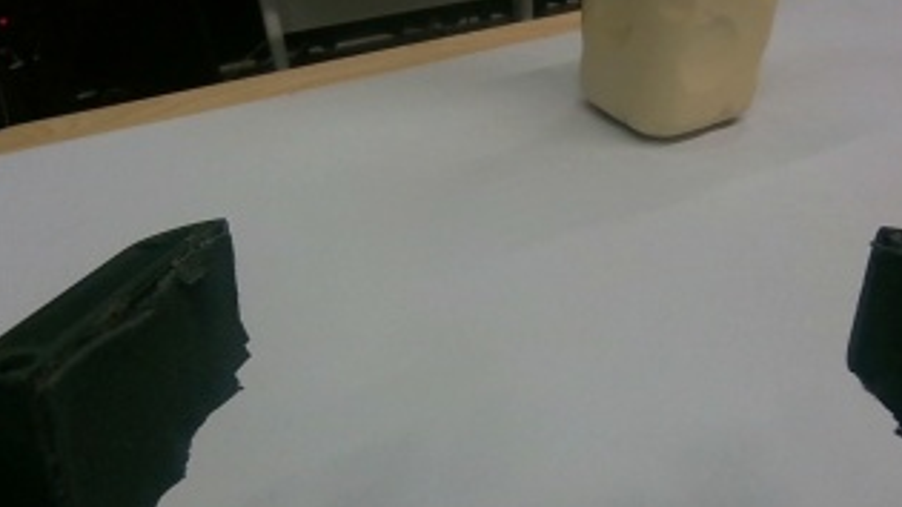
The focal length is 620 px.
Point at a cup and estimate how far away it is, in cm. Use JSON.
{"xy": [680, 12], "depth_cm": 29.7}
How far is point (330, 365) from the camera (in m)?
0.221
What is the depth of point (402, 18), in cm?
185.4
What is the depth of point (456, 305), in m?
0.244
